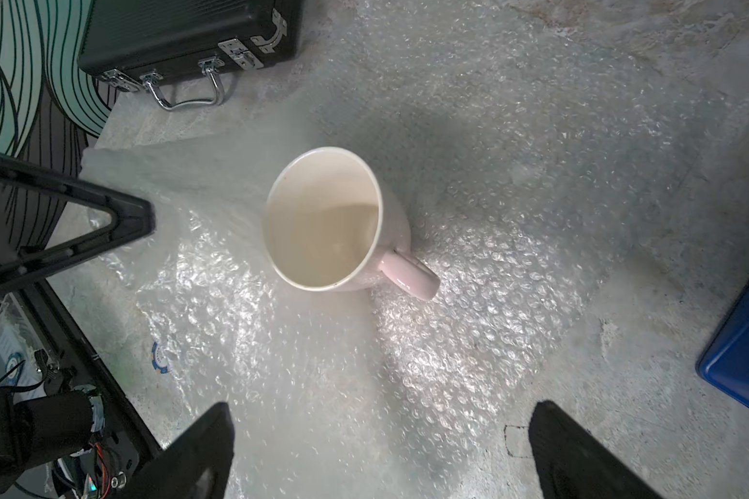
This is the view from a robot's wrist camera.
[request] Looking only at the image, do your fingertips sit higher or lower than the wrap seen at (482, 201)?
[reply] Lower.
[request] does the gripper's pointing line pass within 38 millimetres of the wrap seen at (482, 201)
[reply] No.
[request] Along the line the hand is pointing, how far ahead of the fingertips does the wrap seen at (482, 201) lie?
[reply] 184 millimetres.
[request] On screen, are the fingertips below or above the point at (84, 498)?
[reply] Above.
